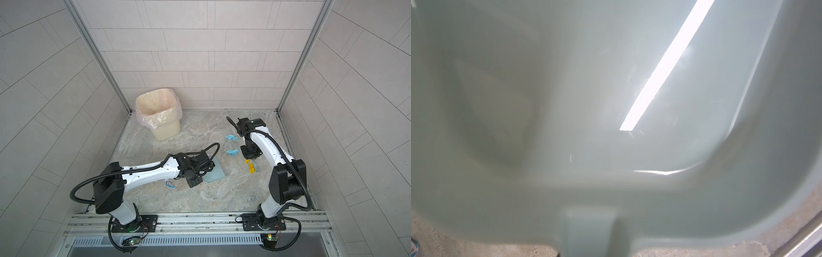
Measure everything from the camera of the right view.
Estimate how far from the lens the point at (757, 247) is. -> 16.7 cm
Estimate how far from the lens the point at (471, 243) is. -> 17.4 cm
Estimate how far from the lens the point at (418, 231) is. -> 17.1 cm
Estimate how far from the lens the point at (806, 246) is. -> 16.3 cm
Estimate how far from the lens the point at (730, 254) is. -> 16.9 cm
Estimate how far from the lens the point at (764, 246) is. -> 16.6 cm
